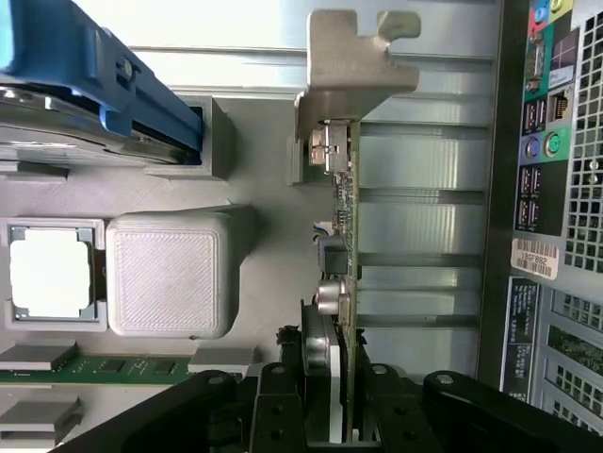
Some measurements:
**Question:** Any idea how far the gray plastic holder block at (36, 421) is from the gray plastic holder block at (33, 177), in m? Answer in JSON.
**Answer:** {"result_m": 0.138}

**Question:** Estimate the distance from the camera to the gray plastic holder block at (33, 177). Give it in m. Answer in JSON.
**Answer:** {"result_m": 0.210}

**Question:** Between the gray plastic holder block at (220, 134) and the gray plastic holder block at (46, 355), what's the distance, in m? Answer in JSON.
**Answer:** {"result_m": 0.159}

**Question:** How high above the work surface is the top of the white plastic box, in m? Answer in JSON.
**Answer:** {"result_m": 0.142}

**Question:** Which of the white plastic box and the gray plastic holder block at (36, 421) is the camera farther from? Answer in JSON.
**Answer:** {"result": "gray plastic holder block"}

